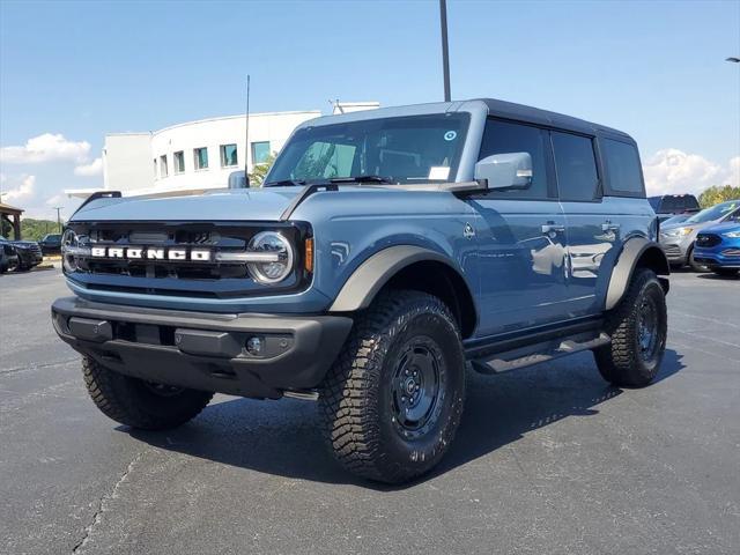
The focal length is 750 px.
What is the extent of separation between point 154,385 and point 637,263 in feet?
12.5

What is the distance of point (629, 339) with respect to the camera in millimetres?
5746

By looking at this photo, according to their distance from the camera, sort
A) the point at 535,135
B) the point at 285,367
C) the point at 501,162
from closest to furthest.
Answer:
1. the point at 285,367
2. the point at 501,162
3. the point at 535,135

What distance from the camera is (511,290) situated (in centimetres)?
456

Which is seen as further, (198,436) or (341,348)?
(198,436)

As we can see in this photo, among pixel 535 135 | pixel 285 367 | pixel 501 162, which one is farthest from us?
pixel 535 135

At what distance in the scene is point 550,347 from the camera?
16.9 ft

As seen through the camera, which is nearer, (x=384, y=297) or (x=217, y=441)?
(x=384, y=297)

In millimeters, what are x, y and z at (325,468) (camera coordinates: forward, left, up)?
(4051, 242, -1038)

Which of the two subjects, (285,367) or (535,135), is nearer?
(285,367)

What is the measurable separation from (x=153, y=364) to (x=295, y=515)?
3.30 feet

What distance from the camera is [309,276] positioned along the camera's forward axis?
3.33 meters

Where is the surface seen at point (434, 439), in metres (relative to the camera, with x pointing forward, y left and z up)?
(3.89, -0.33, -0.85)

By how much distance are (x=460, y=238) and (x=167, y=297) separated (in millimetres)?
1613

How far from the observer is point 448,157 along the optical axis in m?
4.52

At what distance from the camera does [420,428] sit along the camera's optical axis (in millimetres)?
3881

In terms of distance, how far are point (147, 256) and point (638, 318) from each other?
397 cm

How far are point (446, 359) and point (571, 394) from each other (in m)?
2.26

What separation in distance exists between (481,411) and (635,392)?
55.7 inches

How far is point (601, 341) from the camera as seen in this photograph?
5.52 m

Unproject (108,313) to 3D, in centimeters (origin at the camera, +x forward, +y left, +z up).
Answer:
(372, 130, -18)

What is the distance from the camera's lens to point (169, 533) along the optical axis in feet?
10.6

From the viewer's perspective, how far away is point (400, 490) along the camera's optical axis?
3.71 meters
